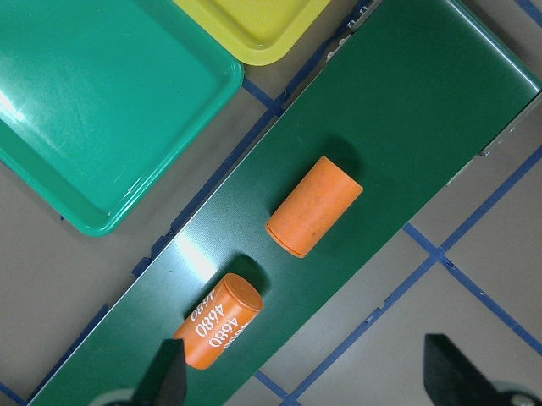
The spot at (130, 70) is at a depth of 41.6cm.
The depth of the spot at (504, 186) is 41.9cm.
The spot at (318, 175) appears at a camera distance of 33.2cm.
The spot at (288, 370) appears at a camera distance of 47.0cm.
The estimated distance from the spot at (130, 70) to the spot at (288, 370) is 38.4cm.
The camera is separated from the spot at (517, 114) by 33.7cm.
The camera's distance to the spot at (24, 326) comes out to 47.6cm.
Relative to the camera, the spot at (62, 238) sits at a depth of 45.3cm.
